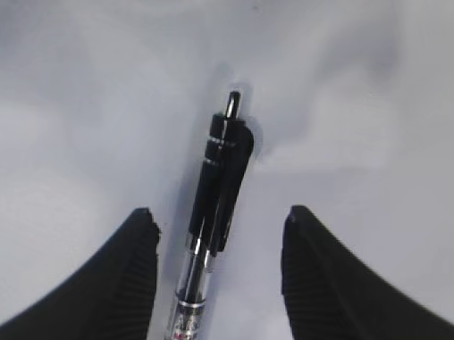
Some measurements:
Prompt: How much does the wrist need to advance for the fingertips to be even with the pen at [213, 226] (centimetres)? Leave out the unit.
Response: 2.7

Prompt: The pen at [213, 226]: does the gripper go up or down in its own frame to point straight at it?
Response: down

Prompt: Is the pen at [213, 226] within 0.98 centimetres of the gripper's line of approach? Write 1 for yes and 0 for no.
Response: 0

